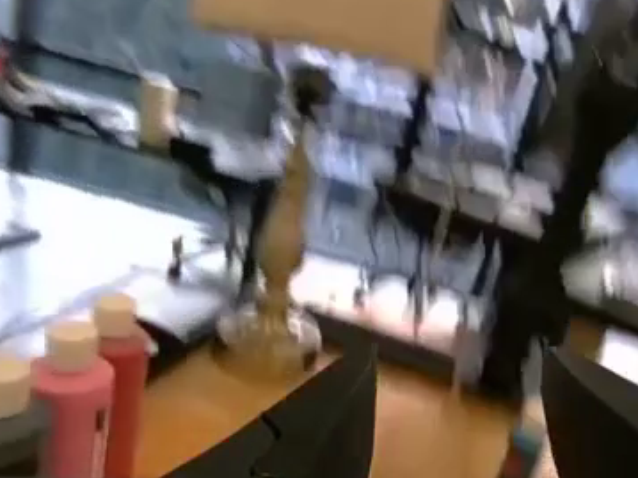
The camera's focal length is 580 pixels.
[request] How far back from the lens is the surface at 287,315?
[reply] 0.70 metres
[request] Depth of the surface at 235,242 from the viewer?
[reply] 3.37 metres
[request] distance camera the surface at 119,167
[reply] 3.81 metres
